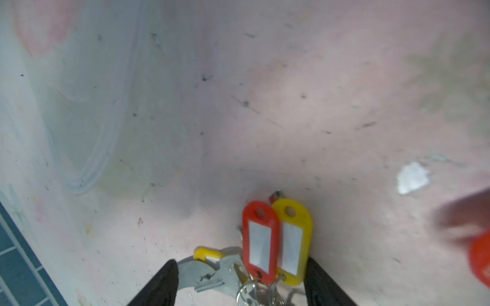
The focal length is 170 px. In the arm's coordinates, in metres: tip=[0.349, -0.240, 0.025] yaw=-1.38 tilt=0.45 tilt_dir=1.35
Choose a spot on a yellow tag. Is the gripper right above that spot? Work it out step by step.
Yellow tag: at (293, 215)
Where the gripper would land: (242, 255)
Gap right in the picture ~ 0.026 m
Gap up in the picture ~ 0.030 m
Picture right, in the arm's axes = (cos(yaw), sin(yaw)) = (cos(-1.38), sin(-1.38)) = (0.190, -0.982)
Picture up, in the arm's axes = (-sin(yaw), cos(yaw)) = (0.982, 0.190)
Move = gap right * picture right + gap up * picture up = 0.026 * (0.190, -0.982) + 0.030 * (0.982, 0.190) = (0.034, -0.020) m
New position = tip + move = (0.349, -0.240) + (0.034, -0.020) = (0.383, -0.260) m
Length of the move = sqrt(0.034**2 + (-0.020)**2) = 0.039 m
Lined up (within 0.02 m)? 0.039 >= 0.02, so no
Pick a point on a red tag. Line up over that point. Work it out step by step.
Red tag: at (259, 218)
Where the gripper would land: (242, 255)
Gap right in the picture ~ 0.010 m
Gap up in the picture ~ 0.026 m
Picture right, in the arm's axes = (cos(yaw), sin(yaw)) = (cos(-1.38), sin(-1.38)) = (0.190, -0.982)
Picture up, in the arm's axes = (-sin(yaw), cos(yaw)) = (0.982, 0.190)
Move = gap right * picture right + gap up * picture up = 0.010 * (0.190, -0.982) + 0.026 * (0.982, 0.190) = (0.027, -0.005) m
New position = tip + move = (0.349, -0.240) + (0.027, -0.005) = (0.376, -0.245) m
Length of the move = sqrt(0.027**2 + (-0.005)**2) = 0.027 m
Lined up already (within 0.02 m)? 0.027 >= 0.02, so no
